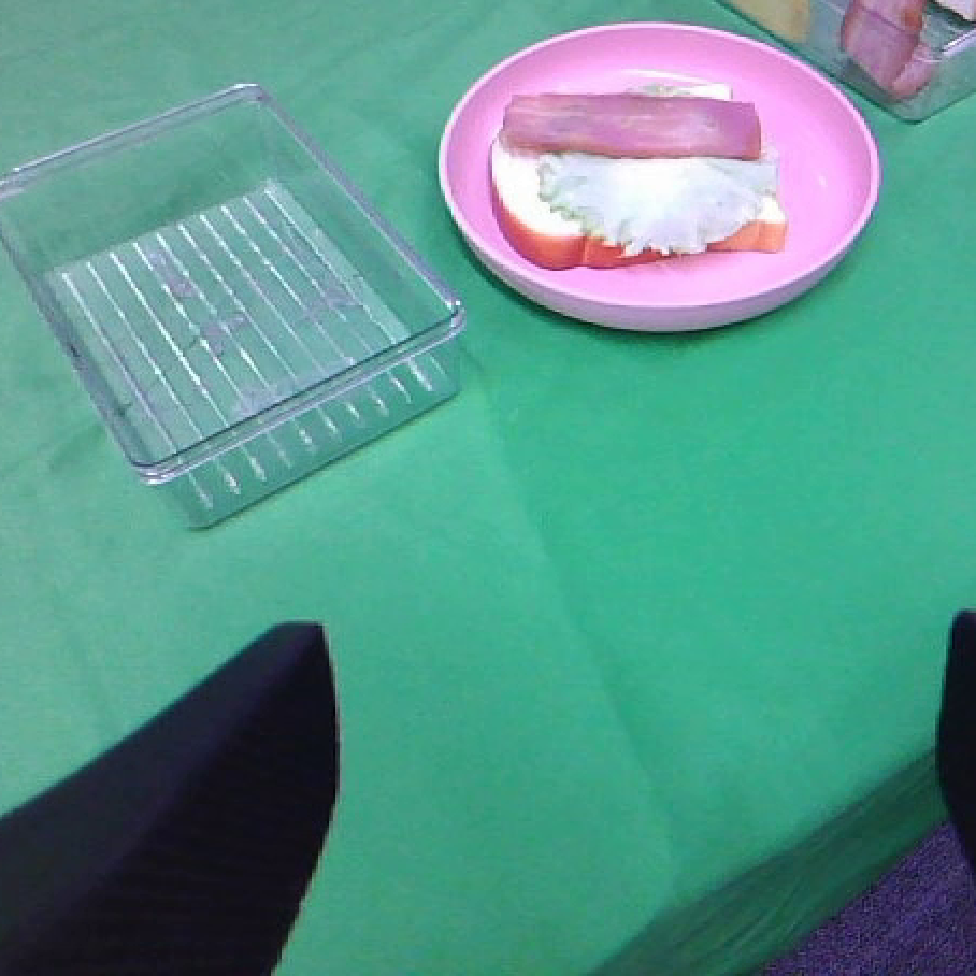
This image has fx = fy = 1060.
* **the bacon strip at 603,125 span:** 12.6 cm
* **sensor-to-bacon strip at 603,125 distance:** 52.2 cm
